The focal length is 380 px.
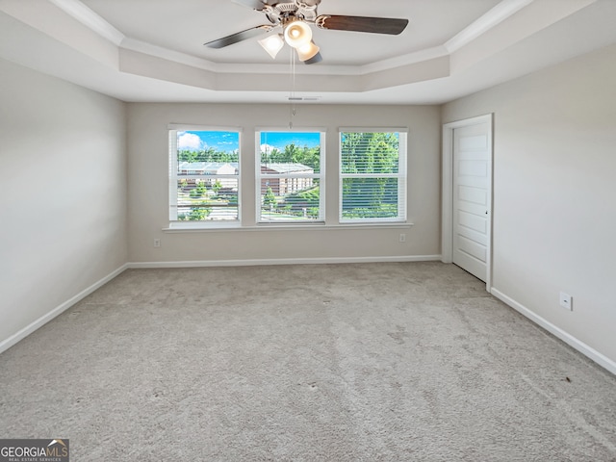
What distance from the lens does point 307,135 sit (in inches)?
216

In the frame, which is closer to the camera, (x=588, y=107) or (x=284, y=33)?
(x=284, y=33)

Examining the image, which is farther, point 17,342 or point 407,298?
point 407,298

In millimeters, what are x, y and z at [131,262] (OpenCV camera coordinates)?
(-2521, 446, 5375)

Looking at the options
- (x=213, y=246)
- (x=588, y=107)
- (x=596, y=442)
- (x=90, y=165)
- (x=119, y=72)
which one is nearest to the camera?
(x=596, y=442)

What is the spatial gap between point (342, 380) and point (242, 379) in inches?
26.2

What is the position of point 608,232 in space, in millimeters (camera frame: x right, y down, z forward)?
(2134, 10, 2672)

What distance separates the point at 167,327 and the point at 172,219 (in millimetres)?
2397

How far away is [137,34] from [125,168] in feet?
7.59

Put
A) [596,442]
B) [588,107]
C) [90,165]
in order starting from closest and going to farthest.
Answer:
[596,442] < [588,107] < [90,165]

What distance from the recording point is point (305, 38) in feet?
7.32

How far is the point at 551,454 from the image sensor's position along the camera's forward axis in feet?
5.96

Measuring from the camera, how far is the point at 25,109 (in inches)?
125

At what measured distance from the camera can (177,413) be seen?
2146 mm

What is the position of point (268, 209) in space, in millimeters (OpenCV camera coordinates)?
(-591, -321, 5574)

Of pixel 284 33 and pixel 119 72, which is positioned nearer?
pixel 284 33

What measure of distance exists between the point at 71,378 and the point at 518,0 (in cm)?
396

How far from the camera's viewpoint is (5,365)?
268 cm

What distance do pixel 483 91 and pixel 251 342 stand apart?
12.2 feet

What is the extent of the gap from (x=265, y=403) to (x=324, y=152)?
3.96 metres

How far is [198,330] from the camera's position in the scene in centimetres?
329

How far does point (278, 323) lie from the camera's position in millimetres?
3430

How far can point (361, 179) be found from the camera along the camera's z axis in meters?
5.64
